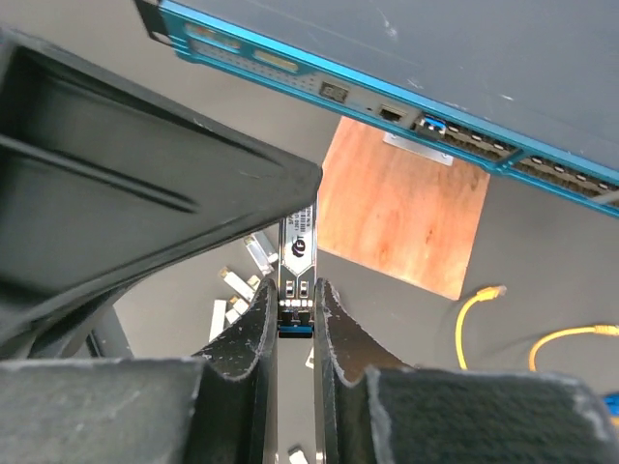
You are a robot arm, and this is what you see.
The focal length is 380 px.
camera-nearest of the point at [404, 222] and the point at [304, 312]: The point at [304, 312]
camera-nearest of the point at [101, 176] and the point at [441, 308]: The point at [101, 176]
line length the point at [190, 185] to the point at [304, 312]: 47 mm
depth of the point at [190, 185]: 99 mm
line length the point at [101, 176] to the point at [128, 102]: 20 mm
the point at [128, 102] camera range: 94 mm
the point at [99, 144] depth value: 95 mm
